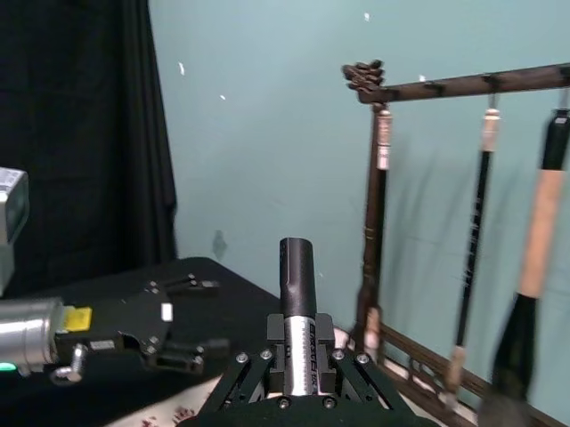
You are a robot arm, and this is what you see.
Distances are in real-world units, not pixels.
### Determine the distance from pixel [93, 271] to pixel [351, 29]. Answer in a sentence.
I get 83 centimeters.

### Tell me the distance from the viewpoint to pixel [303, 311]. Answer in a sentence.
Pixel [303, 311] sits about 16 centimeters away.

### From this vantage point, how far off is pixel [93, 271]? Answer in a sentence.
It's about 90 centimeters away.

### Pixel [43, 89] to pixel [362, 83], how far? Tell me briefly.
About 75 centimeters apart.

### Next, the distance between pixel [494, 20] and pixel [303, 311]. Answer in a sentence.
I'd say 35 centimeters.

### Pixel [351, 29] is less than 24 centimeters from camera, true?
No

### Along the camera's depth axis, how much farther is pixel [43, 89] than pixel [362, 83]? Tell me briefly.
41 centimeters, approximately.

### Check the photo: how much farther is pixel [354, 262] than pixel [494, 20]? Tell me briefly.
Roughly 17 centimeters.

